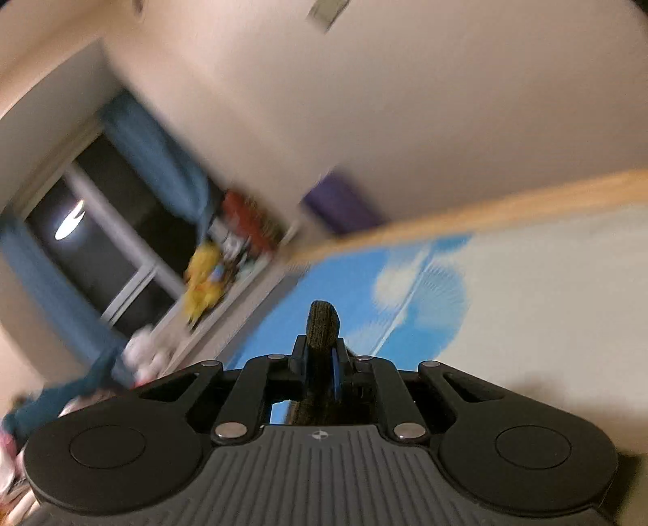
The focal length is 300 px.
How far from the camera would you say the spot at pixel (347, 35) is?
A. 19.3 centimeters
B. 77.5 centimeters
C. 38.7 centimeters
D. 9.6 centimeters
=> B
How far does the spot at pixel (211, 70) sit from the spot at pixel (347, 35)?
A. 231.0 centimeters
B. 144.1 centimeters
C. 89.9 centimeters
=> C
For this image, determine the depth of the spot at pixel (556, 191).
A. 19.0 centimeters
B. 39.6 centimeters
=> B
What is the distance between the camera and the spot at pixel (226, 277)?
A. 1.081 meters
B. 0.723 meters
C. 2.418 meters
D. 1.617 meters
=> D
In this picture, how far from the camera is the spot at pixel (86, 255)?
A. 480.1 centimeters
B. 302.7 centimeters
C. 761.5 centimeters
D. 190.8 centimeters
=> D
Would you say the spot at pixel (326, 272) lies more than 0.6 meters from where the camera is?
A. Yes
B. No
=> A
